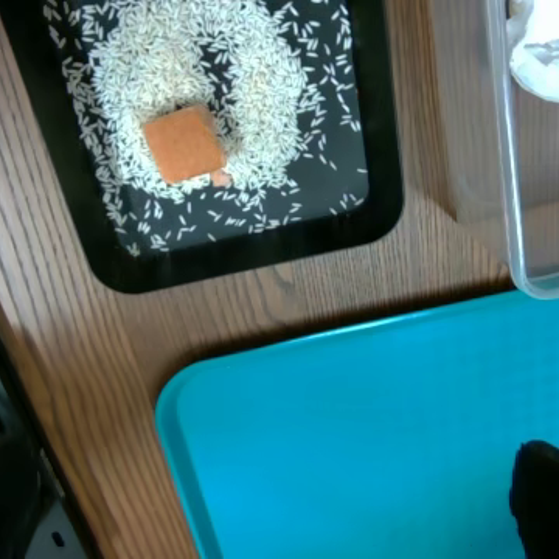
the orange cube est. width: 3.6 cm
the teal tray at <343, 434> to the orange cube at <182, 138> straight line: 25.3 cm
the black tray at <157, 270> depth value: 32.5 cm
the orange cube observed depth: 28.0 cm
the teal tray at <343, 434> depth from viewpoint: 39.6 cm
